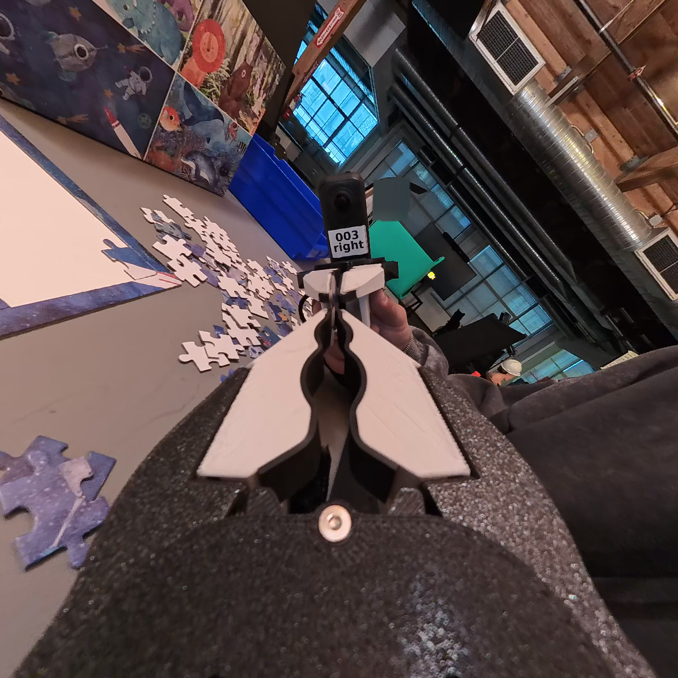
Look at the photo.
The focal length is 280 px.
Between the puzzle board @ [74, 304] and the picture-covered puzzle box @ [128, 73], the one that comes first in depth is the puzzle board.
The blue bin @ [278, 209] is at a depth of 0.547 meters.
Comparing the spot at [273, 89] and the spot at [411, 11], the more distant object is the spot at [411, 11].
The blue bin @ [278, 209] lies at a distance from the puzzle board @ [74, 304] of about 0.439 meters.
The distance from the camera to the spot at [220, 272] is 0.328 meters.
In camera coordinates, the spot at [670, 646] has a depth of 0.164 meters.
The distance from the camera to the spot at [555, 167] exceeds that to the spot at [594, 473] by 2.794 meters.
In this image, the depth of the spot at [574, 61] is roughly 3.010 meters.
